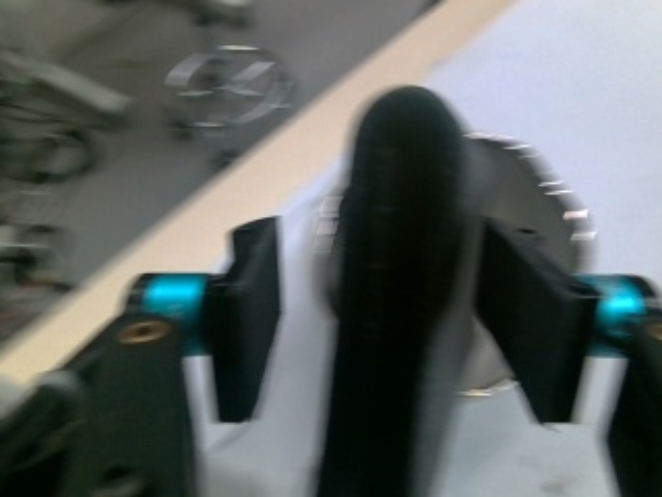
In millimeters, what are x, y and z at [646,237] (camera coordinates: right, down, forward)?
(212, -8, 295)

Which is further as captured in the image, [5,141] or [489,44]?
[5,141]

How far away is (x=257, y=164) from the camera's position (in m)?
0.392

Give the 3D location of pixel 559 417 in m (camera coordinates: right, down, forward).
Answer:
(0.042, 0.031, 0.081)

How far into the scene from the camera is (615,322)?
0.079 m

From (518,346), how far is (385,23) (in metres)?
1.604

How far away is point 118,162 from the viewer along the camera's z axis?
131.7cm

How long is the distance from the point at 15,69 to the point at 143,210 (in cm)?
83.9

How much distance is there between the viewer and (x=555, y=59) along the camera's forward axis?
394 millimetres

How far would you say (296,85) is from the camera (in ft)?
4.539

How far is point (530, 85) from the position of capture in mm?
379

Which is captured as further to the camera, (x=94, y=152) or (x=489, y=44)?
(x=94, y=152)

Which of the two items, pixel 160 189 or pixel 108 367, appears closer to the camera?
pixel 108 367

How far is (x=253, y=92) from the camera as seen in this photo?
4.555ft

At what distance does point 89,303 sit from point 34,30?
1903 mm

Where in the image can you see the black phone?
(398, 288)

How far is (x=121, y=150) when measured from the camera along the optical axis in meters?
1.341

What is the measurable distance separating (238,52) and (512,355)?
5.189ft
